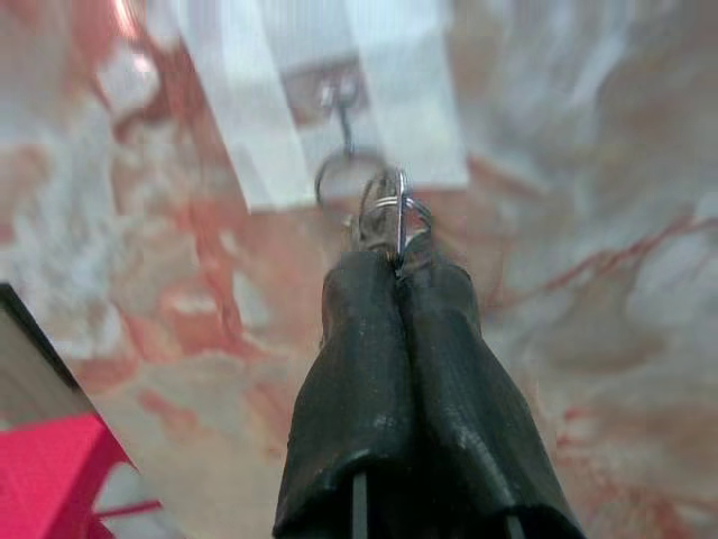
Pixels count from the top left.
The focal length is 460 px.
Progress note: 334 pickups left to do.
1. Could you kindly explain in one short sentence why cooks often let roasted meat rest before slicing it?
Resting helps the meat keep its juices when it is cut.
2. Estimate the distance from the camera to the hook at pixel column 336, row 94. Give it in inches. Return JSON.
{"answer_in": 7.6}
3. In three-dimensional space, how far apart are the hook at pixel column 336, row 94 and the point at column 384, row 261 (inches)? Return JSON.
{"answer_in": 4.9}
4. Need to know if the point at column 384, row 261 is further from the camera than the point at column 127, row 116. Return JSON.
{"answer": false}
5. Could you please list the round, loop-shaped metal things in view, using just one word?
Rings
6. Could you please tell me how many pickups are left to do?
334 pickups
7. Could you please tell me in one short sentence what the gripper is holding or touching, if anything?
The gripper's black fingers are holding a small silver metal piece with rings.
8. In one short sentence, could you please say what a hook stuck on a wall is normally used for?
It is normally used for hanging things up.
